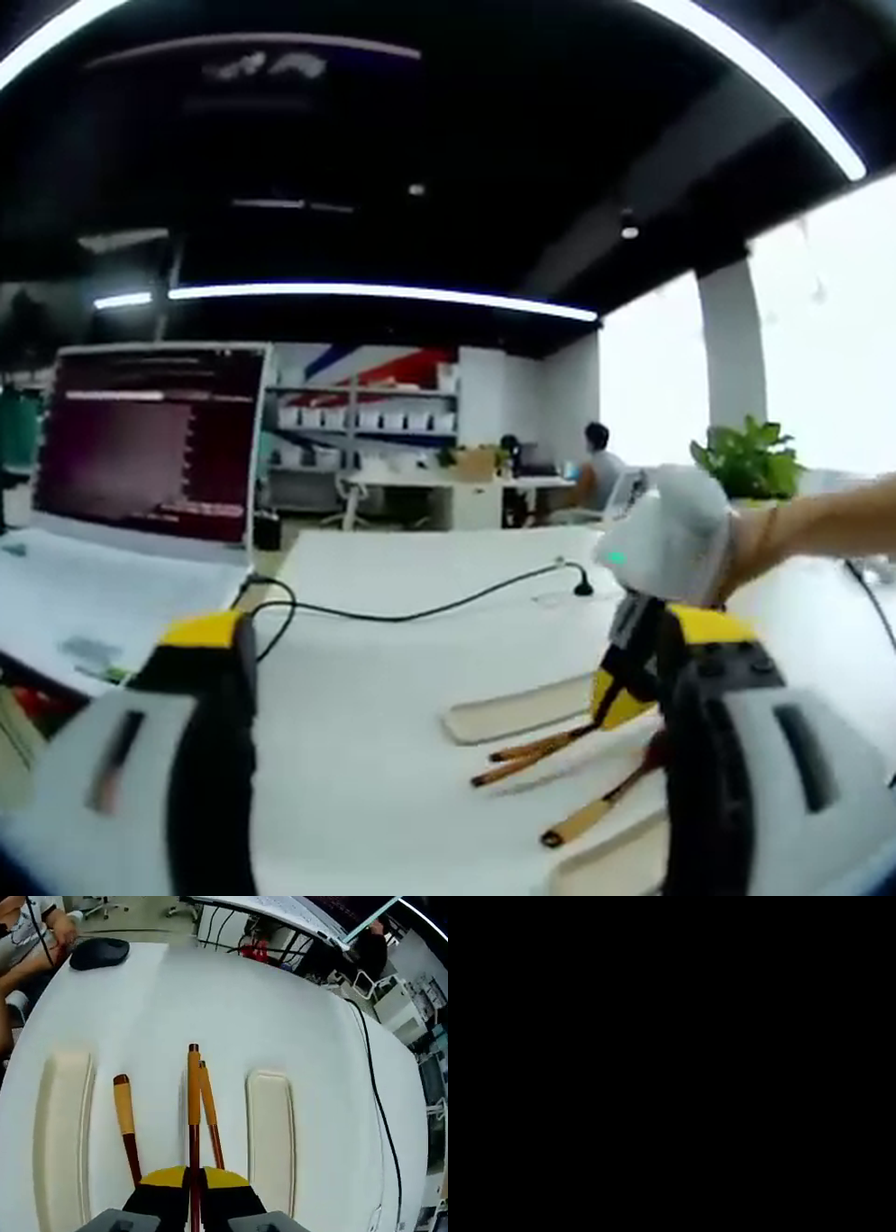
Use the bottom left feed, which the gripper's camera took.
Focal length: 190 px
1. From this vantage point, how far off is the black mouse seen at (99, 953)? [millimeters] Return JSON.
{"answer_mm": 194}
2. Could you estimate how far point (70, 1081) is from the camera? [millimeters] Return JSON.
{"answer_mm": 139}
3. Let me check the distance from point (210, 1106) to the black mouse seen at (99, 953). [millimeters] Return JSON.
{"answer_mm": 257}
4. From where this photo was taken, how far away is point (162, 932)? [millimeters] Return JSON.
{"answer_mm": 1477}
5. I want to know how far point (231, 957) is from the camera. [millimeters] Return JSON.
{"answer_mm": 292}
